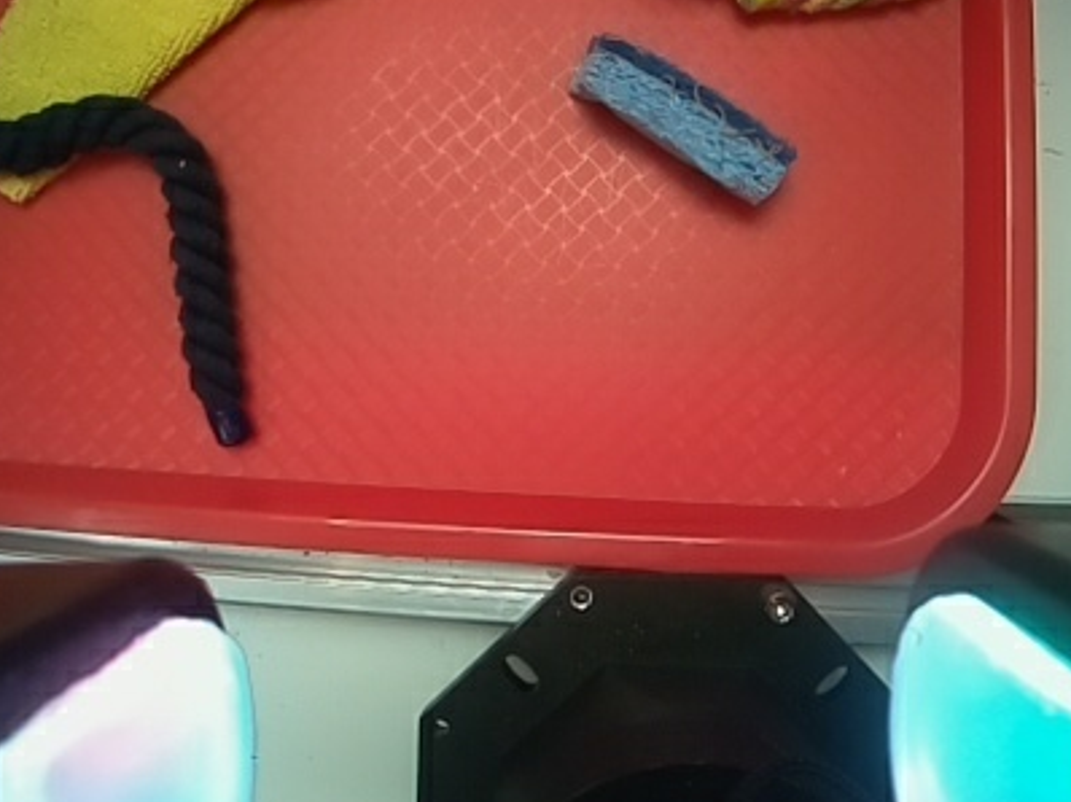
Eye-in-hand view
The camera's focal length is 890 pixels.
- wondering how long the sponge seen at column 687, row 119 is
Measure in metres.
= 0.072
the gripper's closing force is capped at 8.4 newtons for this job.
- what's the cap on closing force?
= 8.4 newtons
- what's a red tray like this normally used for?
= carrying food or other items
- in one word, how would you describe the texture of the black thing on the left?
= twisted
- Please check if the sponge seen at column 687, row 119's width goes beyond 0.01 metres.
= yes
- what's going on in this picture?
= a red tray holds a black rope-like piece, a fuzzy blue block and a yellow cloth, with parts of a gripper showing at the bottom.
